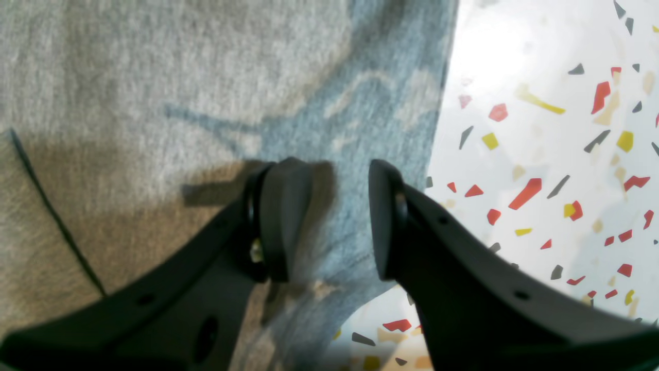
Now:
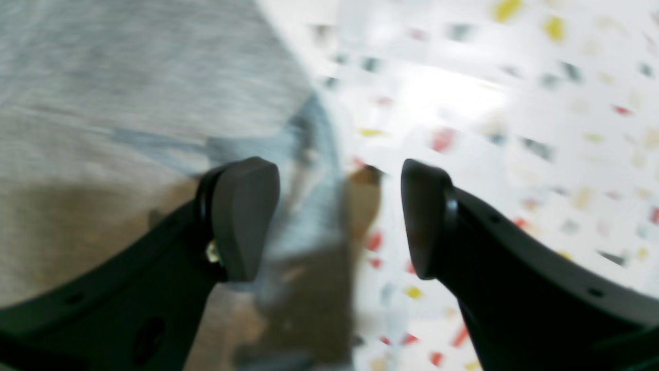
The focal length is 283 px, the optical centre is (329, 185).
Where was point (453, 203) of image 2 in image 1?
on the gripper
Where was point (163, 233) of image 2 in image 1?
on the gripper
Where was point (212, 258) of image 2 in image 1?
on the gripper
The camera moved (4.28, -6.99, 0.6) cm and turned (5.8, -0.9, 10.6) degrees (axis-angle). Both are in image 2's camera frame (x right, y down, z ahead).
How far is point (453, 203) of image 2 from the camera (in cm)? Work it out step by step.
In image 1: it moves with the camera, so can't triangulate
Depth by eye ≈ 7.6 cm
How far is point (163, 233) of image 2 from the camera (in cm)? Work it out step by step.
In image 1: it moves with the camera, so can't triangulate
Depth by eye ≈ 7.1 cm
